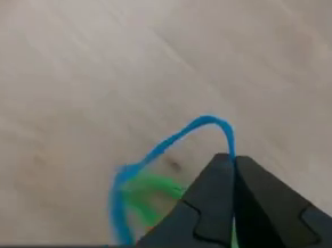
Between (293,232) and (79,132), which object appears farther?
(79,132)

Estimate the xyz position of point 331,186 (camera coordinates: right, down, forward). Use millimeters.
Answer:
(72, 27, 154)

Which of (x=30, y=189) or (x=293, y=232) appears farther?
(x=30, y=189)

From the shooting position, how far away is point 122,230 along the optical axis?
0.153m

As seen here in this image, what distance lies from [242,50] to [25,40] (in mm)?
87

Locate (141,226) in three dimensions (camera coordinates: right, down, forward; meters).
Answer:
(-0.009, 0.042, 0.153)

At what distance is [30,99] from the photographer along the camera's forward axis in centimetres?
15.0

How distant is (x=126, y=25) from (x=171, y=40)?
19 mm

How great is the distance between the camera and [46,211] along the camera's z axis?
0.152 meters

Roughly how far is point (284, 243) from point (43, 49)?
121 millimetres

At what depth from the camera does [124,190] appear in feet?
0.499

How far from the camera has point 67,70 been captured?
5.88 inches

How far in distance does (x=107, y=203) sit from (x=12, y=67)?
0.214 ft

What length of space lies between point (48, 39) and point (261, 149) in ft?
0.319

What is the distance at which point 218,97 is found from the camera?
5.95 inches

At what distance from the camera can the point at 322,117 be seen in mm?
152

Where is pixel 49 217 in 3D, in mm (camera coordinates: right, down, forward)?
(-45, 37, 152)

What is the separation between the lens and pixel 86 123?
15.1 centimetres

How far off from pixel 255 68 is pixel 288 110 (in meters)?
0.023

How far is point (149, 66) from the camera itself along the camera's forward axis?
15.0 cm

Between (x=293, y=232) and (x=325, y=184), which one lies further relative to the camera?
(x=325, y=184)
